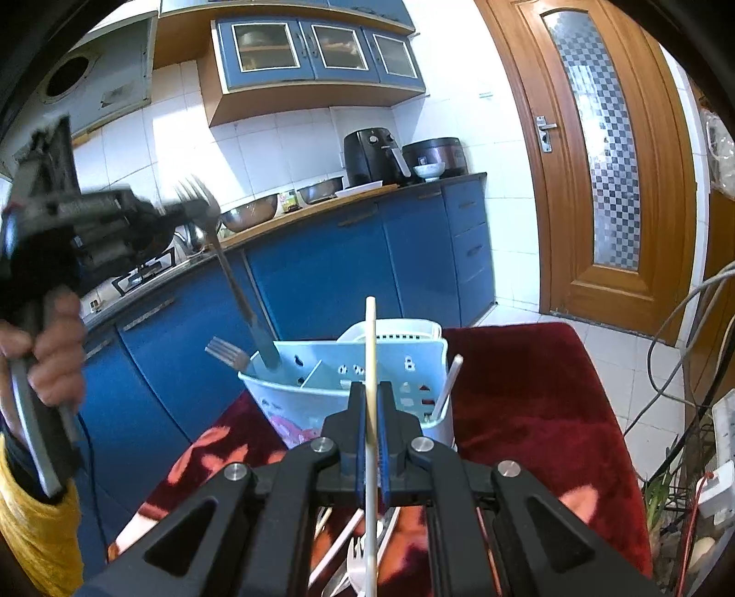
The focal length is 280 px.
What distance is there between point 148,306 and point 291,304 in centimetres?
39.2

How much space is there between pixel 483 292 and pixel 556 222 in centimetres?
57.5

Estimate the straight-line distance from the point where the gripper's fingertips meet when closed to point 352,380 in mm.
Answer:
153

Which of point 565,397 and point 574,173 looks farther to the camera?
point 574,173

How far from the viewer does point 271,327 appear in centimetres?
74.3

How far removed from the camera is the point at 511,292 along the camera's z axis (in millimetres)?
1497

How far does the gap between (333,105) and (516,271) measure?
1.350 metres

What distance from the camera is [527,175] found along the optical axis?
1092 millimetres

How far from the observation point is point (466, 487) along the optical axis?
0.197 feet

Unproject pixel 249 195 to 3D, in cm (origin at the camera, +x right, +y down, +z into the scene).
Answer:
(-51.4, -53.4, 106.4)

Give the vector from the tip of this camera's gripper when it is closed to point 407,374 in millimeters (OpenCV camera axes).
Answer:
(34, 14, 120)

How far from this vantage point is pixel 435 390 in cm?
24.5

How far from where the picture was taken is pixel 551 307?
4.352 ft

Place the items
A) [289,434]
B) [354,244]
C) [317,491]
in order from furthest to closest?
[354,244] → [289,434] → [317,491]

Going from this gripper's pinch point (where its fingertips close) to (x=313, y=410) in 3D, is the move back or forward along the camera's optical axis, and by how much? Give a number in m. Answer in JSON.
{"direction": "forward", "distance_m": 0.091}

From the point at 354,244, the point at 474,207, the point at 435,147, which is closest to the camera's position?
the point at 354,244

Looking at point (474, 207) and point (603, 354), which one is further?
point (474, 207)

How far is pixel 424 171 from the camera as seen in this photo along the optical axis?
108.5 cm

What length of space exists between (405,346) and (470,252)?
4.054 feet

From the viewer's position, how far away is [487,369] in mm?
371

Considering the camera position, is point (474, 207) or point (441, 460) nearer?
point (441, 460)

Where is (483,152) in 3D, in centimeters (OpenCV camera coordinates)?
(60.4, -87.0, 119.5)

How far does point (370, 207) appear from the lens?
87.0 cm

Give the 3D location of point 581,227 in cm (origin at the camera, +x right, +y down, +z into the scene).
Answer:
(101.0, -43.5, 99.9)

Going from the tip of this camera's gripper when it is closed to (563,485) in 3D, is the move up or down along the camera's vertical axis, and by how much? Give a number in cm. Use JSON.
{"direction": "down", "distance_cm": 12.3}

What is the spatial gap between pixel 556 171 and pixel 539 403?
1.233m

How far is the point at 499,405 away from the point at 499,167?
1343 millimetres
